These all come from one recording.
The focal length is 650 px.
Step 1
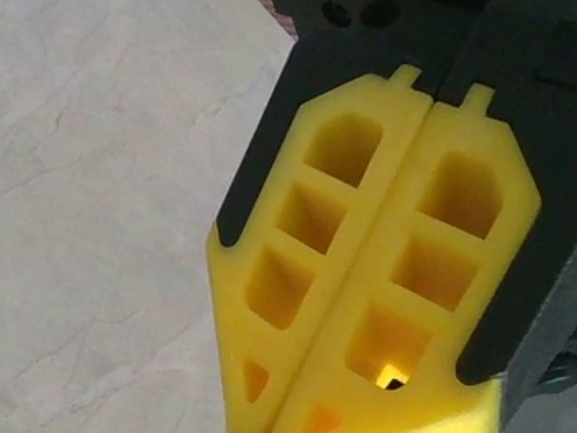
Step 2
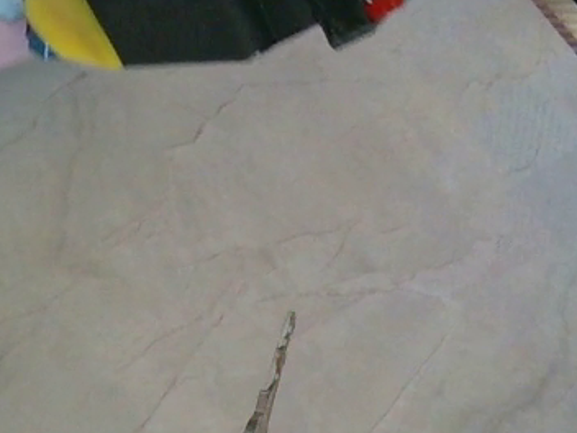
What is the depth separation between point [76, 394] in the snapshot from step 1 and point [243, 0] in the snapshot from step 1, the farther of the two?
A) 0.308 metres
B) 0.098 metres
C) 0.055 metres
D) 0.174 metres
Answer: A
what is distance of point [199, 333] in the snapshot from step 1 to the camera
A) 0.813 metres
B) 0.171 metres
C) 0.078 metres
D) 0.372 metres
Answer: D
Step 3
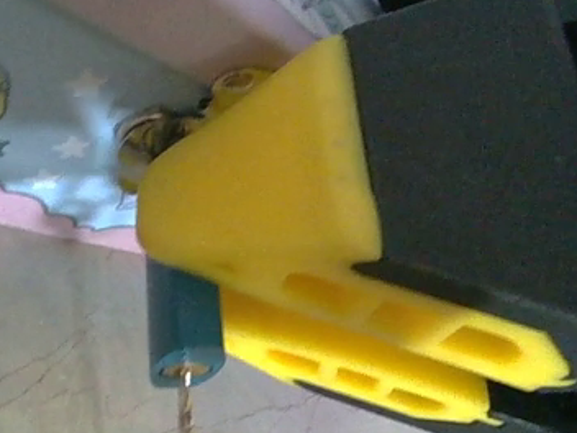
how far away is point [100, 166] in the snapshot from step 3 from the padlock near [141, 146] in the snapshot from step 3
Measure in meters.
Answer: 0.011 metres
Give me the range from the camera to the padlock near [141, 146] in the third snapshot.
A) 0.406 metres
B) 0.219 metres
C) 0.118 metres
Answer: C
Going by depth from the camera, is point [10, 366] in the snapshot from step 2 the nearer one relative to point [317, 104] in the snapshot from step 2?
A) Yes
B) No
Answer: A
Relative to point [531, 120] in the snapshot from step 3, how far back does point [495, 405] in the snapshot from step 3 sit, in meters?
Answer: 0.020 metres
